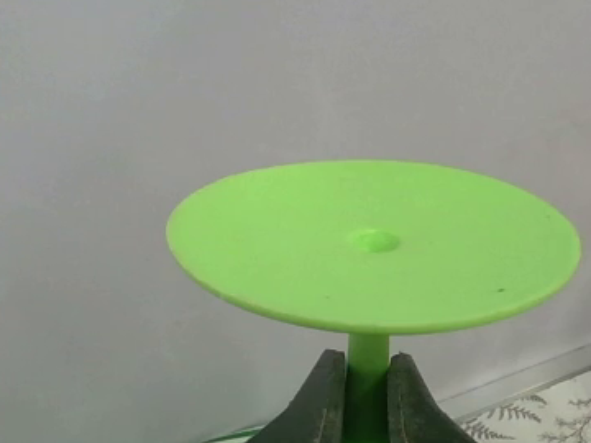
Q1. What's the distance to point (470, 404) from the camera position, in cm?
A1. 52.1 centimetres

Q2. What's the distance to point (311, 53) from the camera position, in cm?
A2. 34.1 centimetres

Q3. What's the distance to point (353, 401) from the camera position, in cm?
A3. 12.1 centimetres

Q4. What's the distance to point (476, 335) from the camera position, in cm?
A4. 50.9 centimetres

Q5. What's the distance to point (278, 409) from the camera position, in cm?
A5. 48.3 centimetres

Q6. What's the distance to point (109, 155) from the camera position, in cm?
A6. 34.0 centimetres

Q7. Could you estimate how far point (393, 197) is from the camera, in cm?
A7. 13.3 centimetres

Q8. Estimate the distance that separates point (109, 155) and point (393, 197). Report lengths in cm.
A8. 23.7 centimetres

